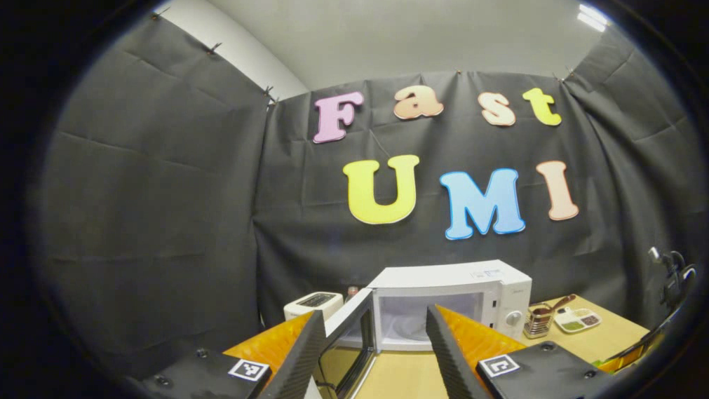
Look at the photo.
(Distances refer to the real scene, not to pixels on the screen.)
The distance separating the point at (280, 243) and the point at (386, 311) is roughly 649 millimetres.
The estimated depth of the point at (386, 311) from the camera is 582 millimetres.
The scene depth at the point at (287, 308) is 593 millimetres.
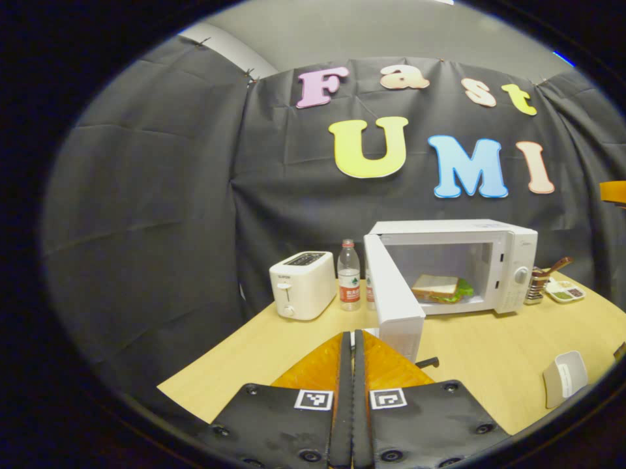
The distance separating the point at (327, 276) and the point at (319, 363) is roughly 547 millimetres.
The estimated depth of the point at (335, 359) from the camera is 100 millimetres.
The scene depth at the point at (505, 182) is 590 millimetres.
